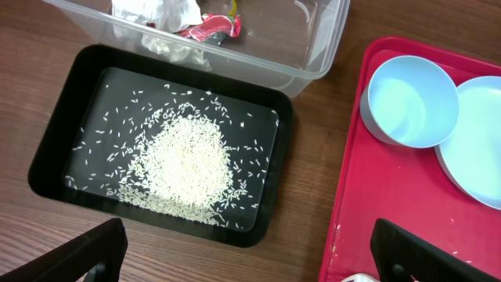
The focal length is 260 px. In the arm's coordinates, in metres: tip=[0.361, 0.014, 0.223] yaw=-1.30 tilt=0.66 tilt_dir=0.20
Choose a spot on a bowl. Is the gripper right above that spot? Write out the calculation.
Bowl: pixel (409, 101)
Where the gripper would land: (238, 204)
Error right in the image ~ 0.242 m
Error up in the image ~ 0.145 m
Image right, in the arm's axes = (cos(yaw), sin(yaw)) = (cos(-1.30), sin(-1.30)) = (0.267, -0.964)
Image up, in the arm's axes = (-sin(yaw), cos(yaw)) = (0.964, 0.267)
Move = error right * image right + error up * image up = 0.242 * (0.267, -0.964) + 0.145 * (0.964, 0.267) = (0.204, -0.195) m
Goal = tip + move = (0.361, 0.014) + (0.204, -0.195) = (0.565, -0.181) m
Distance to move = sqrt(0.204**2 + (-0.195)**2) = 0.282 m
Lined up (within 0.02 m)? 0.282 >= 0.02, so no
